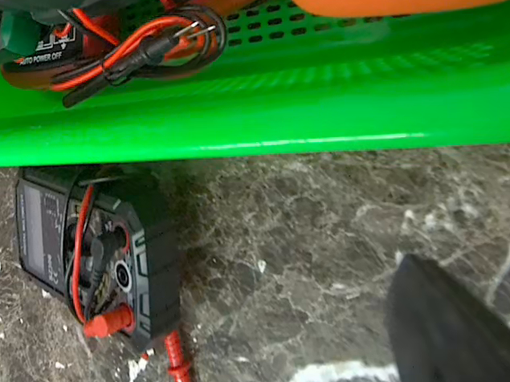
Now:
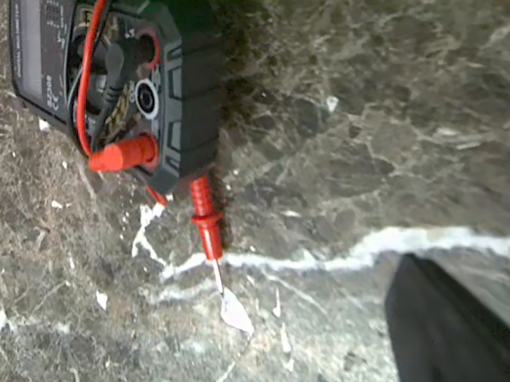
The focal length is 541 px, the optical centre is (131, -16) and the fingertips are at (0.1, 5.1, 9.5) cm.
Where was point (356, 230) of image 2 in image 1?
[288, 369]
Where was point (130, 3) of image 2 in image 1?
[107, 201]
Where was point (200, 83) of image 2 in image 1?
[161, 262]
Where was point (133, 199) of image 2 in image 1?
[122, 355]
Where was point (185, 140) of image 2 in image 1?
[153, 307]
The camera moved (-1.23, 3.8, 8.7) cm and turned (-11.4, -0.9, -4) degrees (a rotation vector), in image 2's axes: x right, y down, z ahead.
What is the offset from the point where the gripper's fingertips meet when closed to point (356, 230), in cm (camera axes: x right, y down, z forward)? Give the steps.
Same point in image 1: (288, 369)
Lens distortion: small
Without the rotation = (288, 369) rotated by (11.4, 0.9, 4) degrees = (259, 235)
Disparity in x = 259 - 356 = -97 px
Pixels from centre = 259 - 131 = 128 px
Depth = (focal length · move right - pixels from centre · move ahead) / disparity = (541 · (-1.23) - 128 · 8.7) / (-97) = (-665.43 - 1113.6) / (-97) = -1779.03 / (-97) = 18.3 cm
Right of the camera ≈ 7.7 cm
Down from the camera ≈ 7.8 cm
From the fingertips = (right, down, depth) - fingertips = (7.7, 7.8, 18.3) - (0.1, 5.1, 9.5) = (7.6, 2.7, 8.8) cm
Between the fingers? no
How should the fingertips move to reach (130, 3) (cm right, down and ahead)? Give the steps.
Same point in image 1: (107, 201)
Lens distortion: small, but non-square pixels can throw off triangulation
Estimated depth ≈ 19.3 cm
Right of the camera = (x - centre x) · depth / focal length = (130 - 131) · 19.3 / 541 = 0.0 cm
Down from the camera = (y - centre y) · depth / focal length = (3 - (-16)) · 19.3 / 541 = 0.7 cm
From the fingertips = (right, down, depth) - fingertips = (0.0, 0.7, 19.3) - (0.1, 5.1, 9.5) = (-0.1, -4.4, 9.8) cm
Between the fingers? no
